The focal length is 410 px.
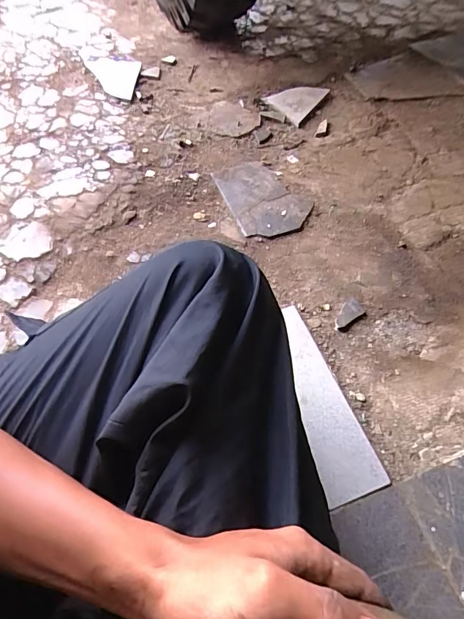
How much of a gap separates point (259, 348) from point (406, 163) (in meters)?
0.593

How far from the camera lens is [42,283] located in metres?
0.658

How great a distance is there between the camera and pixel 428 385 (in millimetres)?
533

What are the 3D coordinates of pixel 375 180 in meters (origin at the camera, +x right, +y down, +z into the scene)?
(0.259, -0.233, 0.742)

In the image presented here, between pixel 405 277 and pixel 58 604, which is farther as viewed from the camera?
pixel 405 277

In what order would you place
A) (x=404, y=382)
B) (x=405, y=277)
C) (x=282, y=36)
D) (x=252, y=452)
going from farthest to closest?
(x=282, y=36) → (x=405, y=277) → (x=404, y=382) → (x=252, y=452)

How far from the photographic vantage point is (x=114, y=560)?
0.740 ft

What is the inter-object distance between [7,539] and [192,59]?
1.029m

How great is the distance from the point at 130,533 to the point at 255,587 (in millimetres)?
82

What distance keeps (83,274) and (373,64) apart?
750 millimetres

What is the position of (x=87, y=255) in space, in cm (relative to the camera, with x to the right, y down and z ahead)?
(-24.0, -9.0, 68.2)

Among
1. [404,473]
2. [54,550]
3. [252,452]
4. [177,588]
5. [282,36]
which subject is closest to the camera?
[177,588]

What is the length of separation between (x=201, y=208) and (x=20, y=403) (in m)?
0.495

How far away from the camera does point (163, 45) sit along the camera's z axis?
104.1cm

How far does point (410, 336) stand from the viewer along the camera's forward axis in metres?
0.576

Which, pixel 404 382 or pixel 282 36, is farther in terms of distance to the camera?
pixel 282 36

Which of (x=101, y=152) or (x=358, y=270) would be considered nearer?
(x=358, y=270)

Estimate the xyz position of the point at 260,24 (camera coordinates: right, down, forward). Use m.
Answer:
(0.072, -0.712, 1.030)

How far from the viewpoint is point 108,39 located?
104.4 centimetres

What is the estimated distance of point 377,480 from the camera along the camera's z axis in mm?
463

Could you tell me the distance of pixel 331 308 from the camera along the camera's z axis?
60.9 centimetres

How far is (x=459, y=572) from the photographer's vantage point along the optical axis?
0.417 meters

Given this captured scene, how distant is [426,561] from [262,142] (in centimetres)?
73.6
